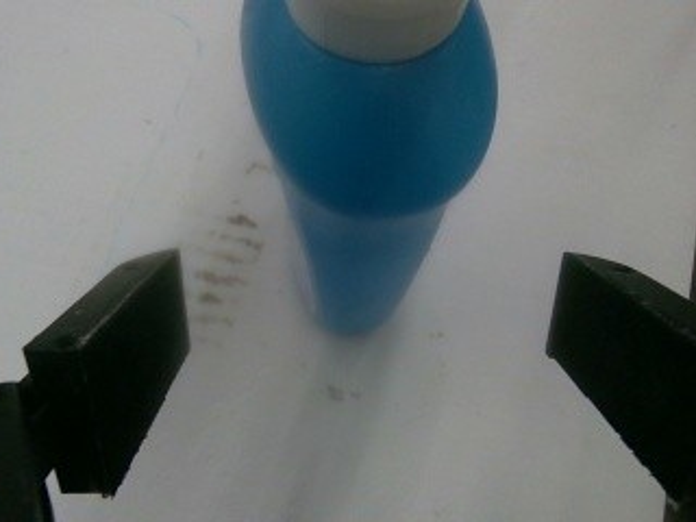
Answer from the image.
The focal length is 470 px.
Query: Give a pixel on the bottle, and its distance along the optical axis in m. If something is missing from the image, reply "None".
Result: (366, 164), 0.090 m
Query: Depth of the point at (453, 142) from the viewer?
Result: Approximately 0.091 m.
